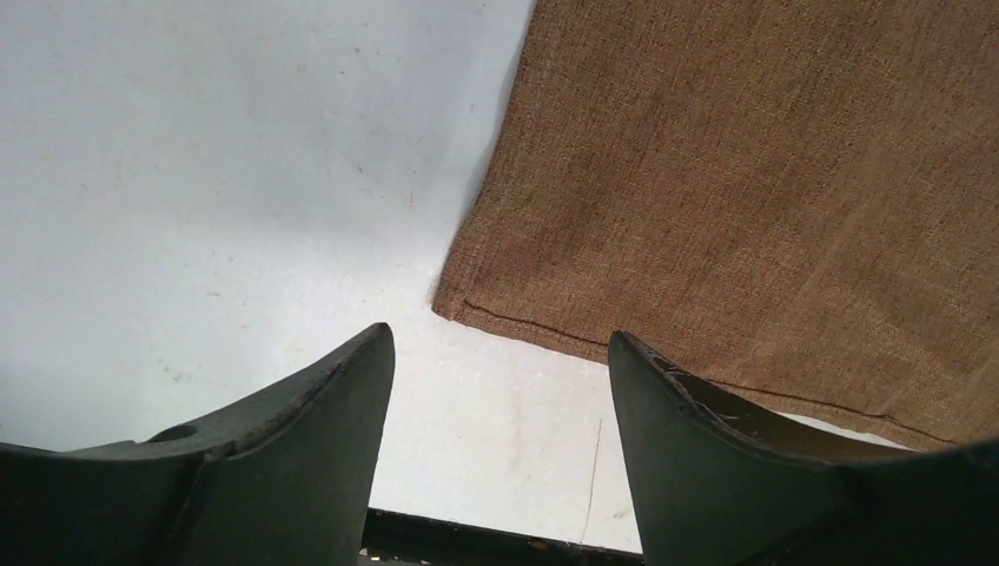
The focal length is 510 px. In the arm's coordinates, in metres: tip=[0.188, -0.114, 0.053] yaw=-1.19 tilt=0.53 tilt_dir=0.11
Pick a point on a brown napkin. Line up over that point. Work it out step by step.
Brown napkin: pixel (736, 206)
Going straight down, the gripper lands at: (478, 288)
Error right in the image ~ 0.102 m
Error up in the image ~ 0.028 m
Image right, in the arm's axes = (cos(yaw), sin(yaw)) = (cos(-1.19), sin(-1.19)) = (0.372, -0.928)
Image up, in the arm's axes = (-sin(yaw), cos(yaw)) = (0.928, 0.372)
Move = error right * image right + error up * image up = 0.102 * (0.372, -0.928) + 0.028 * (0.928, 0.372) = (0.064, -0.084) m
New position = tip + move = (0.188, -0.114) + (0.064, -0.084) = (0.252, -0.198) m
Length of the move = sqrt(0.064**2 + (-0.084)**2) = 0.106 m
Lined up already (within 0.02 m)? 0.106 >= 0.02, so no
